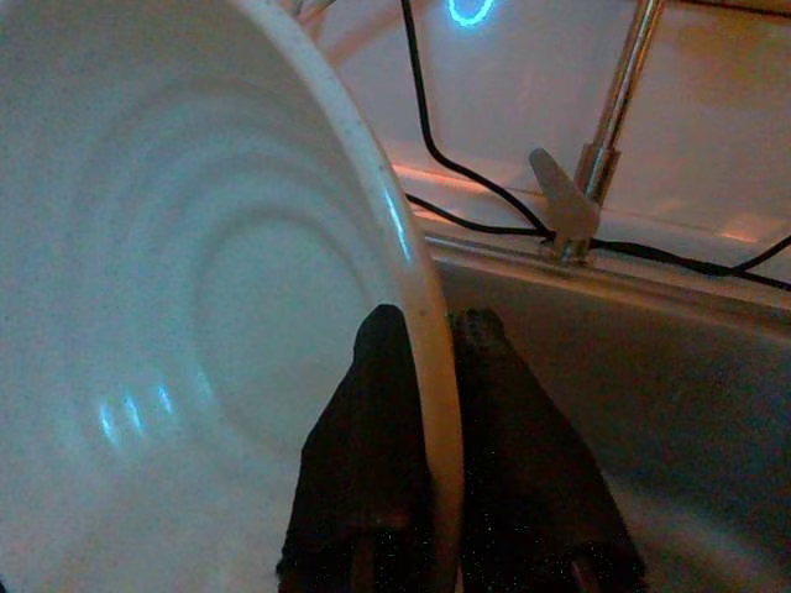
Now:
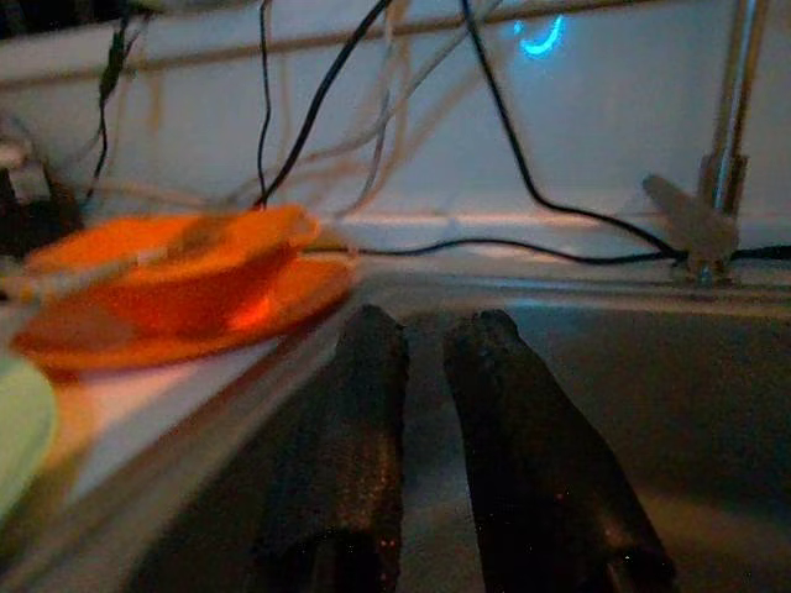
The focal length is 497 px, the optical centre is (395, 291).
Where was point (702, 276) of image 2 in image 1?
[564, 255]
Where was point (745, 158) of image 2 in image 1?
[618, 154]
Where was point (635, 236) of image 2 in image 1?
[516, 210]
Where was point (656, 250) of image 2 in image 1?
[531, 226]
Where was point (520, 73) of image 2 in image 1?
[439, 24]
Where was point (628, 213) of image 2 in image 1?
[513, 187]
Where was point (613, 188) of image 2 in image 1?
[504, 160]
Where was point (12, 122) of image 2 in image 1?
out of view
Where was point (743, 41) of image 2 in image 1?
[637, 44]
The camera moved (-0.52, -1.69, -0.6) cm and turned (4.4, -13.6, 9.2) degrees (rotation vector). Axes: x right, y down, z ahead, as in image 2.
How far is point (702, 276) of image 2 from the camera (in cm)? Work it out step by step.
Match in image 1: (564, 255)
Lens distortion: small
With the camera's turn undone = (564, 255) rotated by (-4.4, 13.6, -9.2) degrees = (702, 251)
Disparity in y = 251 − 276 = -25 px
Pixels from centre = 251 − 291 = -40 px
Depth = (focal length × move down − pixels from centre × move ahead) / disparity = (497 × (-1.69) − (-40) × (-0.6)) / (-25) = (-839.93 − 24) / (-25) = -863.93 / (-25) = 34.6 cm
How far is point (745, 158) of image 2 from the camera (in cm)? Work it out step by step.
Match in image 1: (618, 154)
Lens distortion: small
With the camera's turn undone = (618, 154) rotated by (-4.4, 13.6, -9.2) degrees = (745, 130)
Disparity in y = 130 − 158 = -28 px
Pixels from centre = 130 − 291 = -161 px
Depth = (focal length × move down − pixels from centre × move ahead) / disparity = (497 × (-1.69) − (-161) × (-0.6)) / (-28) = (-839.93 − 96.6) / (-28) = -936.53 / (-28) = 33.4 cm
